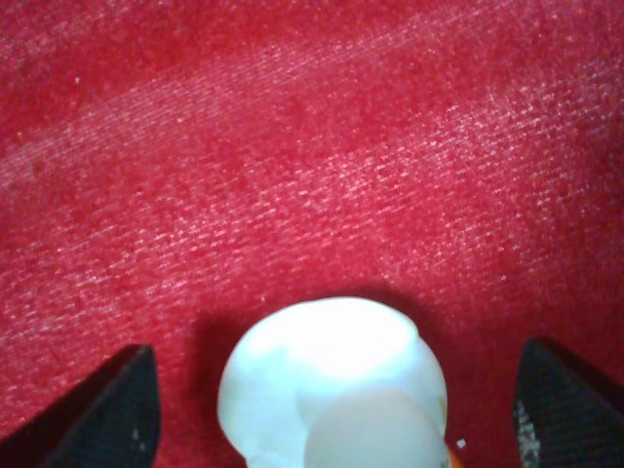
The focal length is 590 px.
depth to the point at (503, 103) ... 12.9 cm
viewer distance to the point at (373, 175) ... 13.2 cm
distance between the point at (223, 436) and the point at (549, 189) ... 9.4 cm
